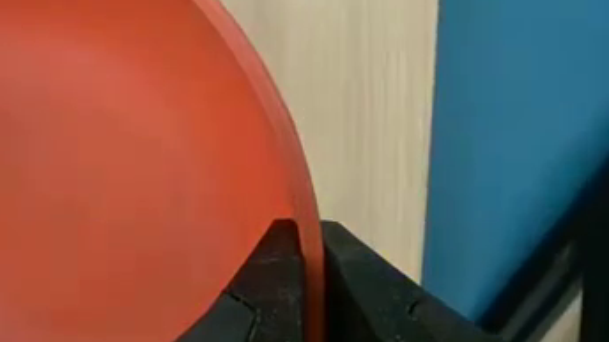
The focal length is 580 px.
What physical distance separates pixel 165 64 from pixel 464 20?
0.519ft

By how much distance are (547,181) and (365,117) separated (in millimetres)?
99

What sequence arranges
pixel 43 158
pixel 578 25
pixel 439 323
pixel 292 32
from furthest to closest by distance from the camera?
pixel 578 25 → pixel 292 32 → pixel 43 158 → pixel 439 323

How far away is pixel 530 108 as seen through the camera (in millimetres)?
250

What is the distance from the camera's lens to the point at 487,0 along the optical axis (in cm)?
23.7

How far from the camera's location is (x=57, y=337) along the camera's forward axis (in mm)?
141

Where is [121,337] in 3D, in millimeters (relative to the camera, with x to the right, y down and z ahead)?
(-45, 41, 139)

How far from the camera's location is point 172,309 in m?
0.136

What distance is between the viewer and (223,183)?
0.406 ft

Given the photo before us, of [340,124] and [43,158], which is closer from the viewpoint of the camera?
[43,158]

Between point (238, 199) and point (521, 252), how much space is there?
0.184 m

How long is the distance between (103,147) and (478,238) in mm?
185

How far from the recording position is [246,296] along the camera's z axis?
74 millimetres

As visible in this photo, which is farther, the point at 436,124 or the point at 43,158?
the point at 436,124

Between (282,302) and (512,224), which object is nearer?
(282,302)

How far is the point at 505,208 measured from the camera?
0.261 m

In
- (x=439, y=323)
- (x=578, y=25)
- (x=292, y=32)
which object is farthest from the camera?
(x=578, y=25)

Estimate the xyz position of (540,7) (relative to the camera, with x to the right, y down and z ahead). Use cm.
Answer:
(9.6, -6.7, 23.9)

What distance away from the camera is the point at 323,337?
0.291 feet

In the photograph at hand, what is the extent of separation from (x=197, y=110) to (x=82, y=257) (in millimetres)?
50

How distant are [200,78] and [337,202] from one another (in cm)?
11.3

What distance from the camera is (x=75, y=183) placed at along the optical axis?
0.134 meters

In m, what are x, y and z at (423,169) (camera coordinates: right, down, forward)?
(0.044, -0.001, 0.218)
